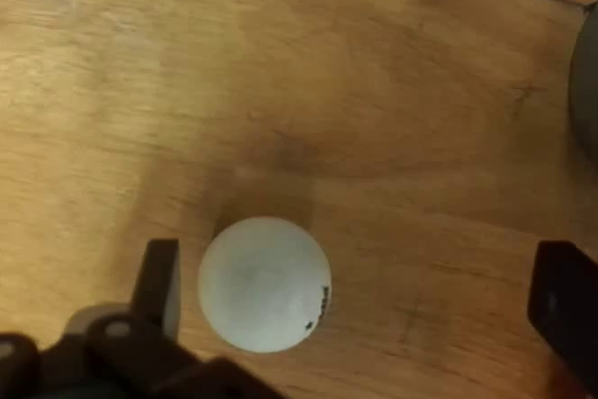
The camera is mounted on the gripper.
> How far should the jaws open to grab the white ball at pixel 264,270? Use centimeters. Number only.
3.8
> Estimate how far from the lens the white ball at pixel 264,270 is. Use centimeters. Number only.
18.8
